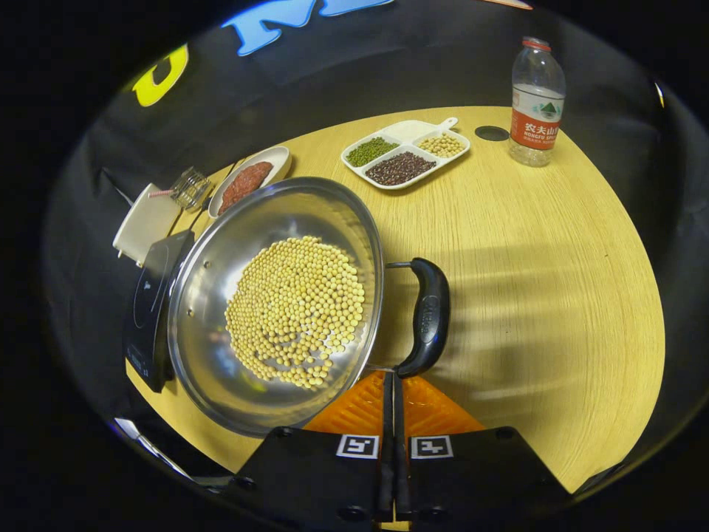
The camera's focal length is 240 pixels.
depth of the point at x=261, y=329 - 0.244m
nearer the camera, the point at x=442, y=140 or the wooden table at x=555, y=296 - the wooden table at x=555, y=296
farther from lens, the point at x=403, y=428 or the point at x=567, y=343 - the point at x=567, y=343
direct distance the point at x=403, y=428–the wooden table at x=555, y=296 - 0.179m
real distance the point at x=442, y=140 to the point at x=261, y=329 - 0.372m
the point at x=567, y=343 / the point at x=512, y=139 distance - 0.282m
measured depth of the point at x=346, y=281 - 0.228m
